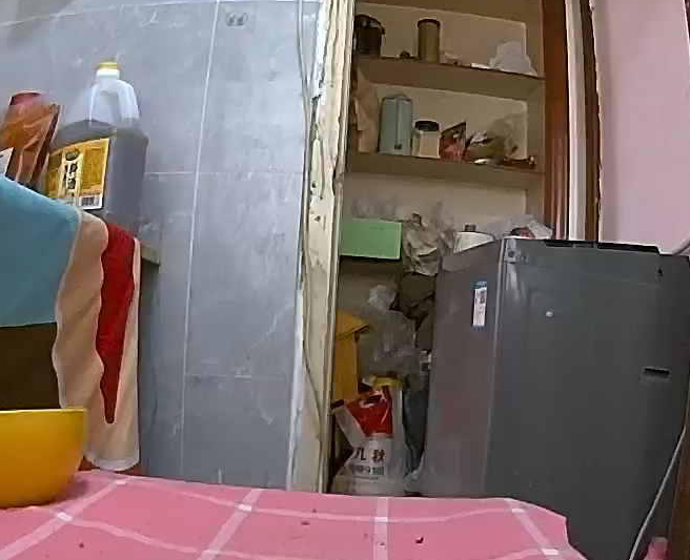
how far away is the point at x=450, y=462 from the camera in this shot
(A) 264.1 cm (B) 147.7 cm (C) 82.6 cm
(B) 147.7 cm
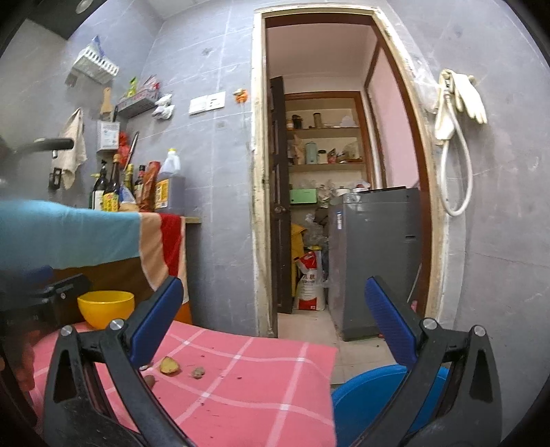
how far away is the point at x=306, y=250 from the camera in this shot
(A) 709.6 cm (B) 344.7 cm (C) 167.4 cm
(C) 167.4 cm
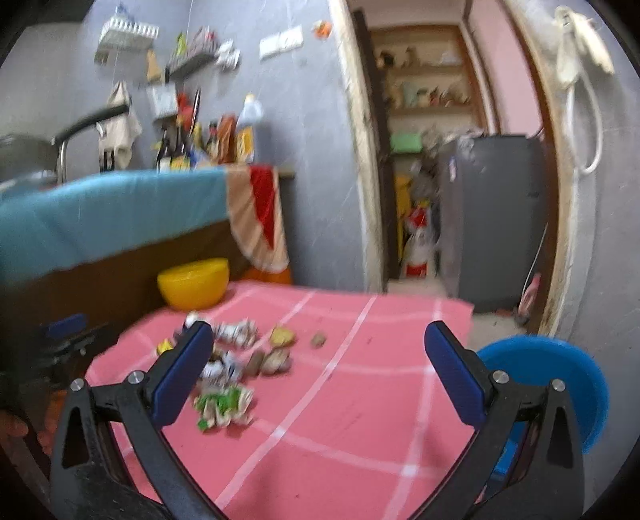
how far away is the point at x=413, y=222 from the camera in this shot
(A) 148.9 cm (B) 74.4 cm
(A) 148.9 cm
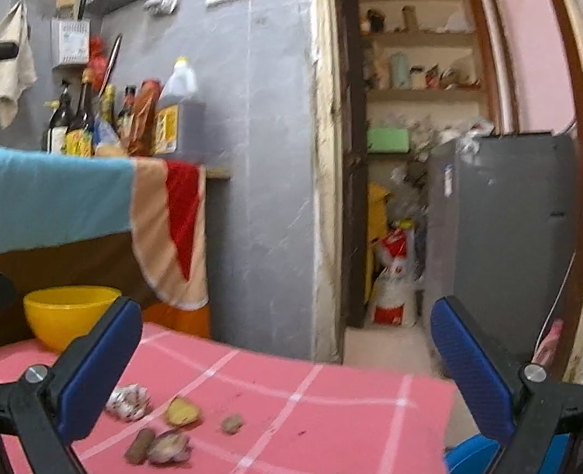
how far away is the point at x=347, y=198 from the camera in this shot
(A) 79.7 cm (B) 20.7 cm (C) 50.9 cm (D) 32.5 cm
(A) 79.7 cm
